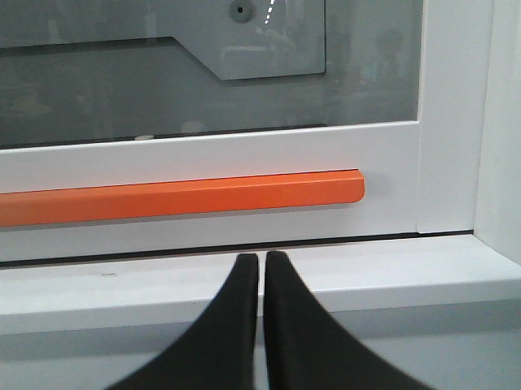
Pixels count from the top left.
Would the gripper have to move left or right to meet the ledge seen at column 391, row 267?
For the ledge seen at column 391, row 267, it's right.
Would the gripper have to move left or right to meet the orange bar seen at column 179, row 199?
For the orange bar seen at column 179, row 199, it's left.
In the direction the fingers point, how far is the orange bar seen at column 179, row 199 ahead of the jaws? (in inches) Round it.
Still 8 in.
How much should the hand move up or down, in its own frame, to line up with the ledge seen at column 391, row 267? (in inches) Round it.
Go 5 in down.
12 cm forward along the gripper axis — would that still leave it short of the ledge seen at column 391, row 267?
yep
